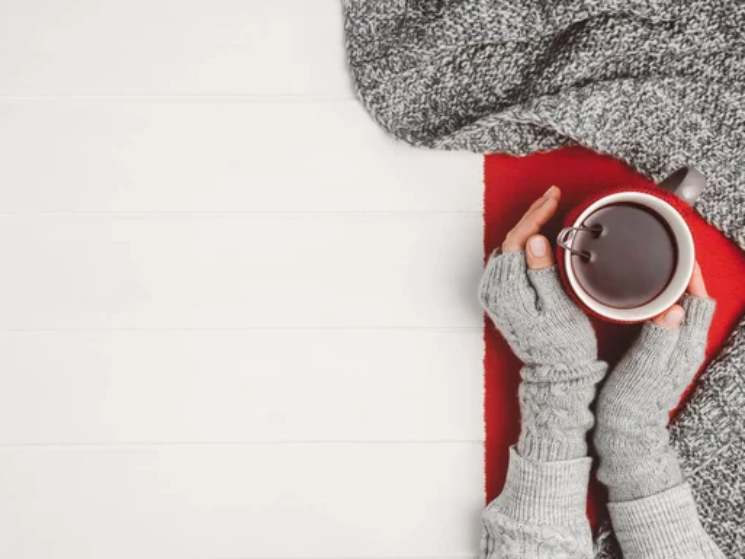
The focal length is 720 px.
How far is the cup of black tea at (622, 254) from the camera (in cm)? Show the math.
Edge pixels: (631, 190), (631, 324)
Physical size ≈ 11.1 cm
Size in pixels = 324 - 190 = 134 px
Depth = focal length * physical size / size in pixels = 720 * 11.1 / 134 = 59.6 cm
